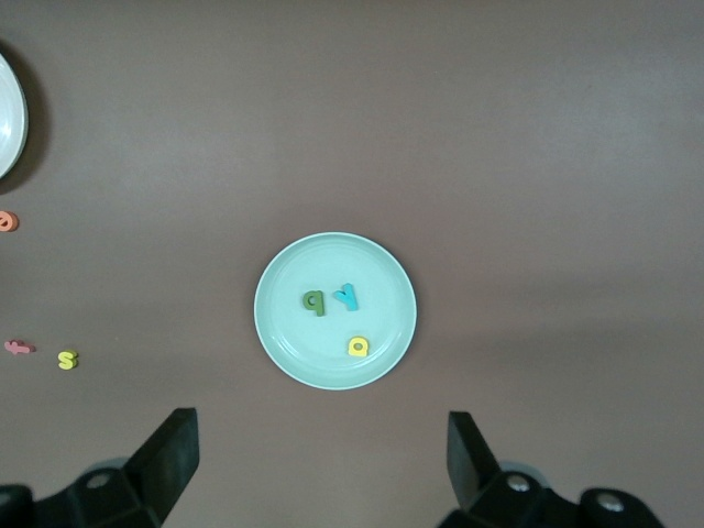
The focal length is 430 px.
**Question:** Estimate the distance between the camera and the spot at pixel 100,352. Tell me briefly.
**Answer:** It's roughly 22.3 in from the lens.

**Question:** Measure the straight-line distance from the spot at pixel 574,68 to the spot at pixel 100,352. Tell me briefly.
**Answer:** 27.4 in

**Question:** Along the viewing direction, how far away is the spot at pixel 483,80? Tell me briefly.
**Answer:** Maybe 19.6 in.

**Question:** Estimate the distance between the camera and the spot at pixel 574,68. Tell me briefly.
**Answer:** I'd estimate 19.3 in.

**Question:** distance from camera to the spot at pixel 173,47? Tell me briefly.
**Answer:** 19.8 in from the camera.

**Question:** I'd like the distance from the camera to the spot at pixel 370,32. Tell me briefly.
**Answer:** It's roughly 19.4 in from the lens.

